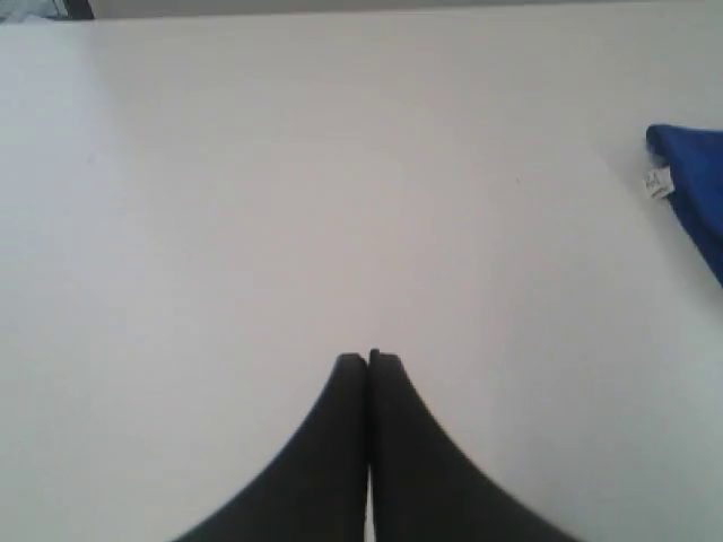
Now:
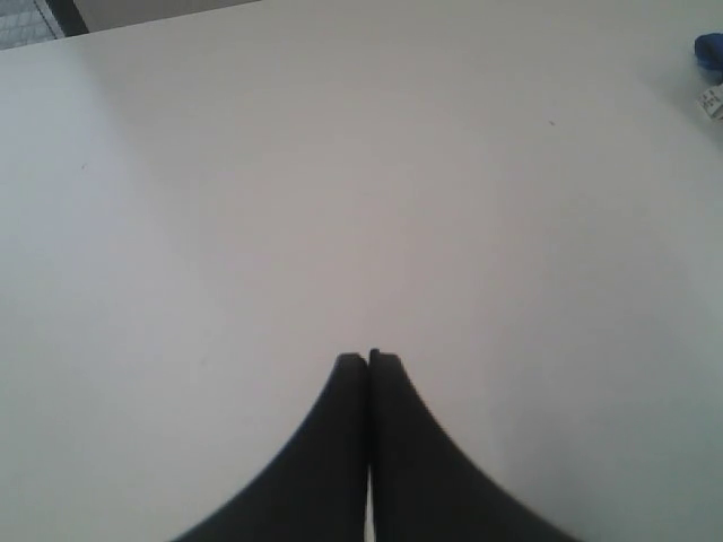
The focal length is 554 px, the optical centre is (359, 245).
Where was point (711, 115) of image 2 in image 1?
[651, 195]
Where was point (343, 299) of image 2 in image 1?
[323, 326]
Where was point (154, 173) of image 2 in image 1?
[154, 181]
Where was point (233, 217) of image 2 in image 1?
[228, 235]
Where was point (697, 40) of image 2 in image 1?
[649, 127]
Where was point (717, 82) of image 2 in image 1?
[661, 166]
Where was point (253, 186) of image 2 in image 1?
[248, 207]
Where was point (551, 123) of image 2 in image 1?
[517, 184]
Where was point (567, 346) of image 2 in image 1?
[507, 389]
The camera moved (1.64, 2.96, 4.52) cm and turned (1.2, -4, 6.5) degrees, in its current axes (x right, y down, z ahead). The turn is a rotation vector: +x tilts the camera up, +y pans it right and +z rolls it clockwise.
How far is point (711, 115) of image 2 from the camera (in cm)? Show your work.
Match in image 1: (651, 195)
Lens distortion: small
Corrected for the turn = (651, 195) rotated by (-1.2, 4, -6.5) degrees = (694, 169)
Parallax in y = 169 - 115 = 54 px
Pixels from centre = 169 - 245 = -76 px
Depth = (focal length * move down - pixels from centre * move ahead) / parallax = (554 * 2.96 - (-76) * 4.52) / 54 = (1639.84 - (-343.52)) / 54 = 1983.36 / 54 = 36.7 cm
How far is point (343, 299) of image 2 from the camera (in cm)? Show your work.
Match in image 1: (323, 326)
Lens distortion: small
Corrected for the turn = (323, 326) rotated by (-1.2, 4, -6.5) degrees = (372, 339)
Parallax in y = 339 - 299 = 40 px
Pixels from centre = 339 - 245 = 94 px
Depth = (focal length * move down - pixels from centre * move ahead) / parallax = (554 * 2.96 - 94 * 4.52) / 40 = (1639.84 - 424.88) / 40 = 1214.96 / 40 = 30.4 cm
